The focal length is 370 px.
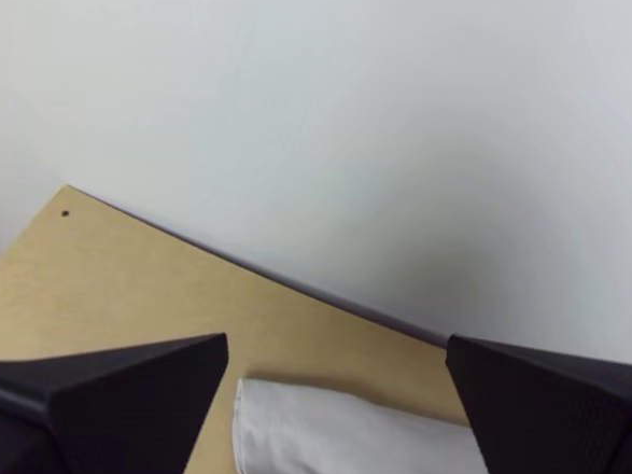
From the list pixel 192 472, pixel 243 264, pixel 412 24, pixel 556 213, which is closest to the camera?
pixel 412 24

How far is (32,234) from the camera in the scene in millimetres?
235

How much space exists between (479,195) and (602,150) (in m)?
0.086

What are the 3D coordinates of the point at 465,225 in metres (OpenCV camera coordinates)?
(0.099, -0.008, 0.233)

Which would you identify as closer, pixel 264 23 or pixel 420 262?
pixel 264 23

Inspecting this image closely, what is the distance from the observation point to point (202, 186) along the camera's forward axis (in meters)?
0.255

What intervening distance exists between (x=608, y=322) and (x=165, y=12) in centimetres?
43.1

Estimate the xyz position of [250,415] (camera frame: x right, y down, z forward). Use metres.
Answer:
(-0.043, 0.114, 0.217)

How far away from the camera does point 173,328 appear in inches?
9.33

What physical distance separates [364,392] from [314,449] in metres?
0.059

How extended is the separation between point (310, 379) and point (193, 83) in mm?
209

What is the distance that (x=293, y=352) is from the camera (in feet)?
0.841

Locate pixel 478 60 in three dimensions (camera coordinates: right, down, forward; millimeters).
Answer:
(80, -90, 159)

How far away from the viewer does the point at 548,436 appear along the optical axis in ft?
0.175

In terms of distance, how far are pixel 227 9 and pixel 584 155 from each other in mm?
217

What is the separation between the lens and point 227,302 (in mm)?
265

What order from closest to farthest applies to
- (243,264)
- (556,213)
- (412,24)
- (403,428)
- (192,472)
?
(412,24)
(192,472)
(556,213)
(403,428)
(243,264)

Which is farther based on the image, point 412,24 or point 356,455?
point 356,455

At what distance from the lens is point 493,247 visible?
24.0cm

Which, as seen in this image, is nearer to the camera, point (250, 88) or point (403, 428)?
point (250, 88)

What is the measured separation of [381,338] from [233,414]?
0.437 ft

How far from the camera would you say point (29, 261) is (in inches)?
8.72

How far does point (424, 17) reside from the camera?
15.1 cm
